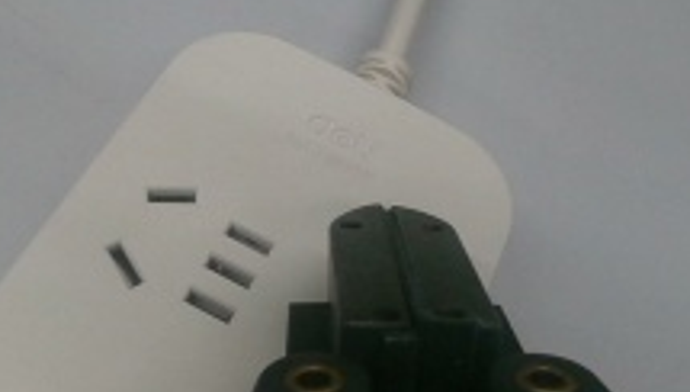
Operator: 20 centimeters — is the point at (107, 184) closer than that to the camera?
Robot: Yes
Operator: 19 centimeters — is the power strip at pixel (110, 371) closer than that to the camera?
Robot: Yes
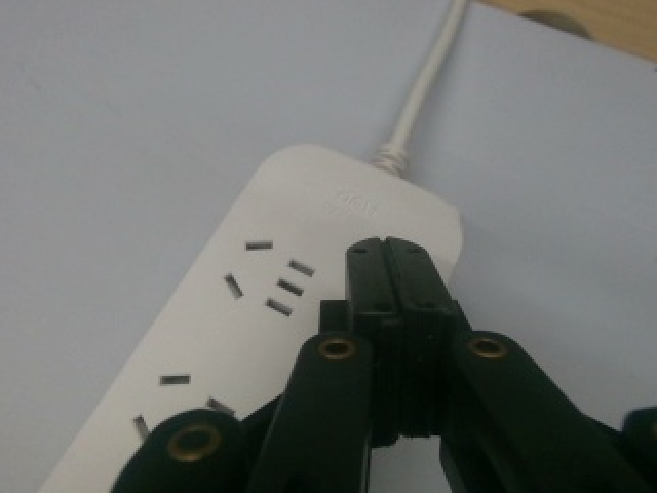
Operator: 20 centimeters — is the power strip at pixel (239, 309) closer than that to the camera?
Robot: Yes
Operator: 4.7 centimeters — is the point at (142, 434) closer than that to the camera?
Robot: No
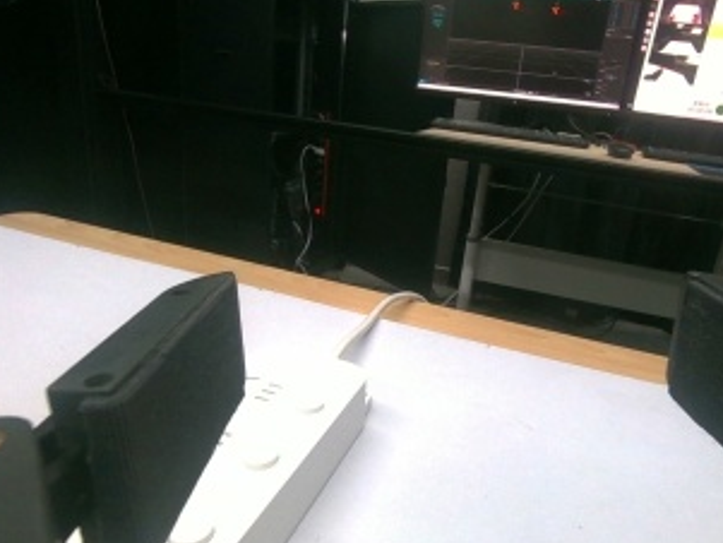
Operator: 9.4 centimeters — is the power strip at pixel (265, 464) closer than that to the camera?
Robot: No
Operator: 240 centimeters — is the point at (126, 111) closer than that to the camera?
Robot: Yes
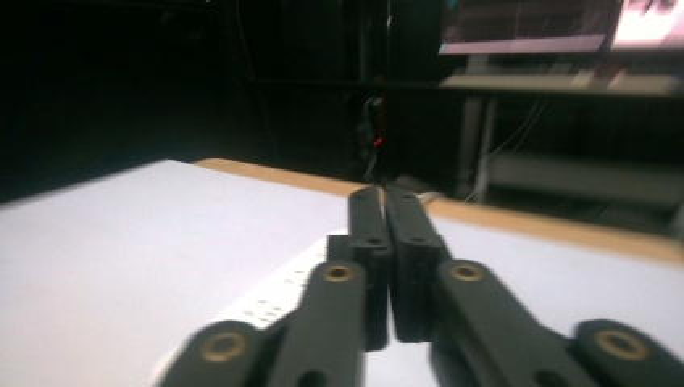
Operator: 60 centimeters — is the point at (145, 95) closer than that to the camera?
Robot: No
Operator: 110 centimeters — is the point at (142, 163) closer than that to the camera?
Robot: No
